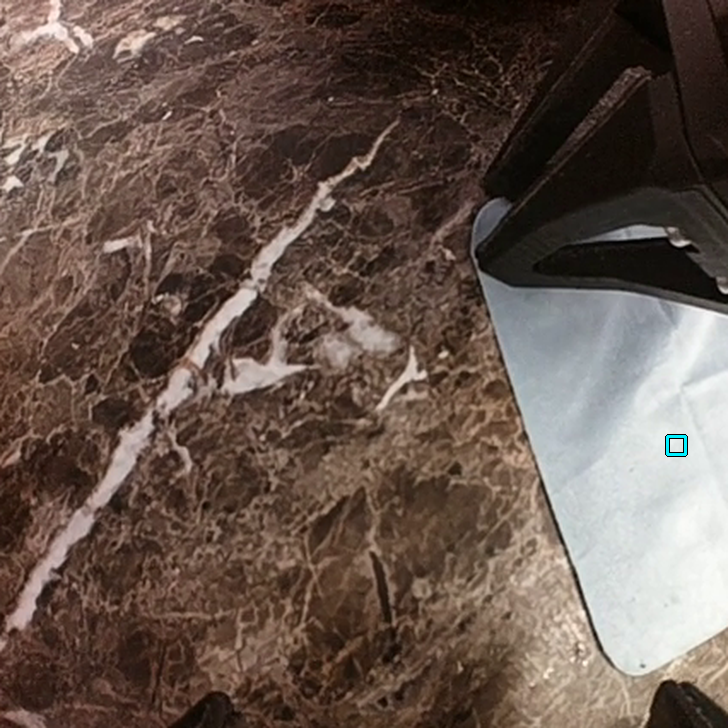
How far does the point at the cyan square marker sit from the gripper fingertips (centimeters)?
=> 9.7 centimetres.
